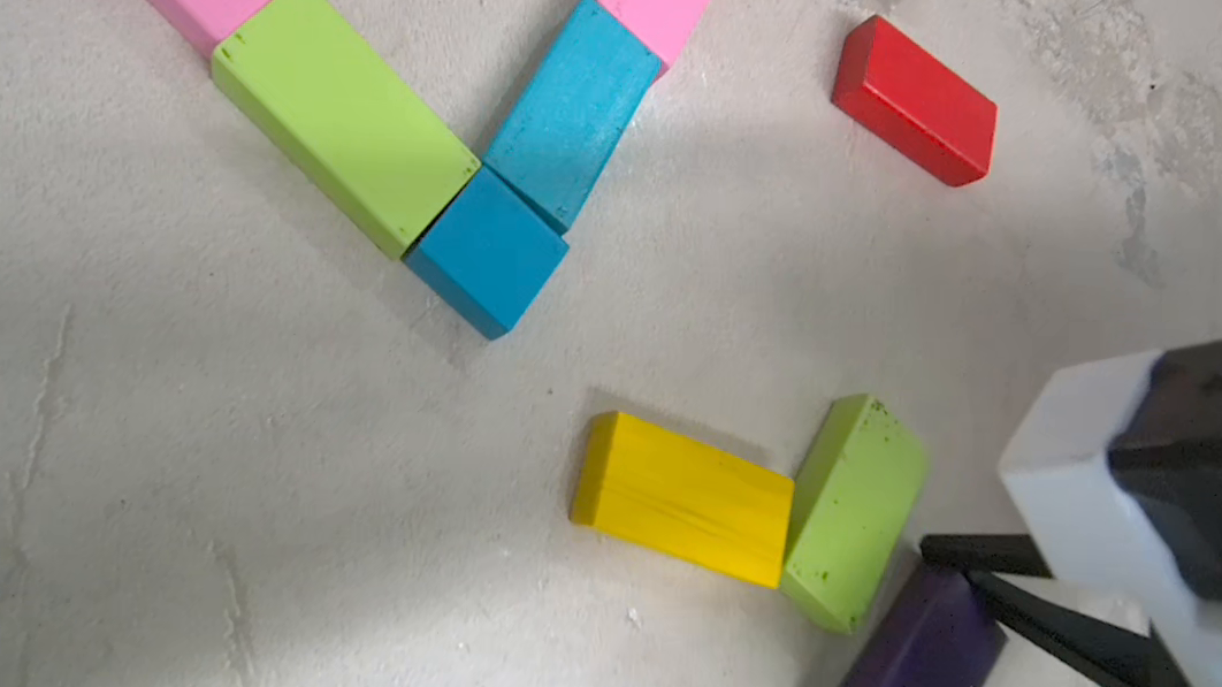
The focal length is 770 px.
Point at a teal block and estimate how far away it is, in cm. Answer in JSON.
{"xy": [571, 116], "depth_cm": 21.0}
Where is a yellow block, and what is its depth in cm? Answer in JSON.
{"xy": [671, 496], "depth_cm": 20.1}
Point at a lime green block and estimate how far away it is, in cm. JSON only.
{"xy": [303, 74], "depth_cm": 18.0}
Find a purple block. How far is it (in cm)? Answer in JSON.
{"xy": [924, 663], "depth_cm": 22.3}
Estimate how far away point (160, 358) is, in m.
0.170
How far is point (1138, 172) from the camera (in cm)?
33.5
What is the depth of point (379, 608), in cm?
17.9
